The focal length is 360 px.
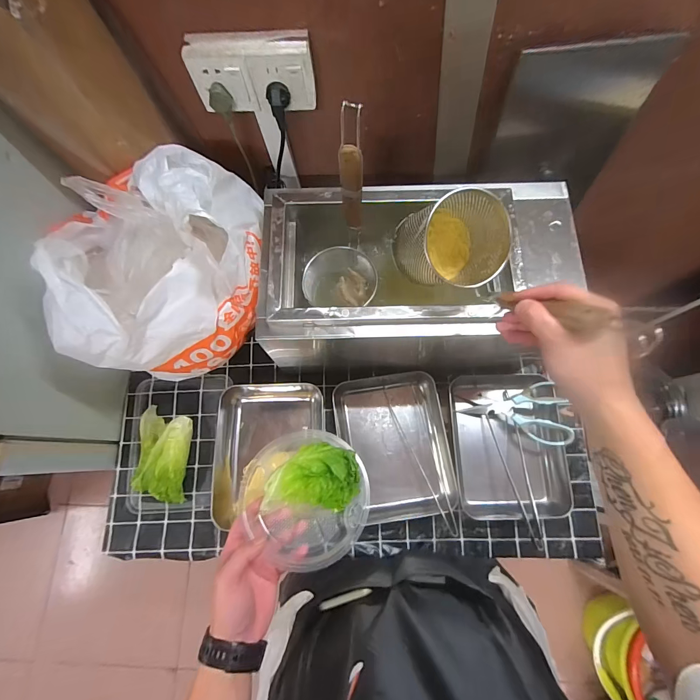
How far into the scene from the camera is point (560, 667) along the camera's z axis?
3.940ft

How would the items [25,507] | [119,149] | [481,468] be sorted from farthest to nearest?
[25,507]
[481,468]
[119,149]

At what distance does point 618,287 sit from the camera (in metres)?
1.291

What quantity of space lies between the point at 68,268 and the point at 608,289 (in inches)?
62.21

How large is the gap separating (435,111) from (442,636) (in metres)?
0.709

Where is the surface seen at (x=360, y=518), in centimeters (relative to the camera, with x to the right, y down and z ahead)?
(1.2, 20.0, 43.0)

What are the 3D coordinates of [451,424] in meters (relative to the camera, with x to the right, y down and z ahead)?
(0.186, 0.137, 0.664)

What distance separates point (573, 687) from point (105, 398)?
1633mm

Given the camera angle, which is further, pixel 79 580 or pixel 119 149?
pixel 79 580

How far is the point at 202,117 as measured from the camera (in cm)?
62.2

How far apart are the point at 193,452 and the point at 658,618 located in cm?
68.4

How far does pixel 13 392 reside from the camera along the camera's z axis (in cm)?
52.9

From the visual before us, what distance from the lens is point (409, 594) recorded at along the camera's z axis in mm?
424

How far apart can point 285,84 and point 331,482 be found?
22.24 inches

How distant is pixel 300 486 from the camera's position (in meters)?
0.462

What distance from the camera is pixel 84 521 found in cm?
137.4

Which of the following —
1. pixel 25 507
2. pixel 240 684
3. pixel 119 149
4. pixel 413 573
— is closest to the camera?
pixel 240 684

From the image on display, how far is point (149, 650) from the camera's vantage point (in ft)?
4.685

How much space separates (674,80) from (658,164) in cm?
21.1

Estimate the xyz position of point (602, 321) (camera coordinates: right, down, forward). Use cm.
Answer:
(20.9, -2.4, 30.0)

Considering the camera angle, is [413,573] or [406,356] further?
[406,356]

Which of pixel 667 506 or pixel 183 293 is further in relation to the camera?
pixel 183 293

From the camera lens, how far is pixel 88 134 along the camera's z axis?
1.672 ft
